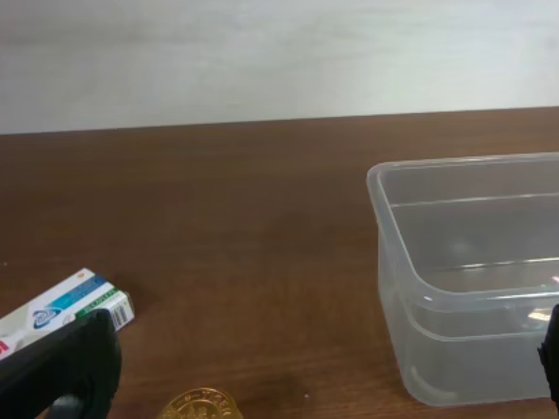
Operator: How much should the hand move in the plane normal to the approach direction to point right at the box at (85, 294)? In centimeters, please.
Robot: left 17.2, down 13.4
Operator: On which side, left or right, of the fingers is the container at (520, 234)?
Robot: right
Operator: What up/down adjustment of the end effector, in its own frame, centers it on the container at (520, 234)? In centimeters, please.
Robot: down 12.3
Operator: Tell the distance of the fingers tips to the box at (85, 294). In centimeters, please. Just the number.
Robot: 27.3
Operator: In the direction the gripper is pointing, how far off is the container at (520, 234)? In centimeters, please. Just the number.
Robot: 22.2
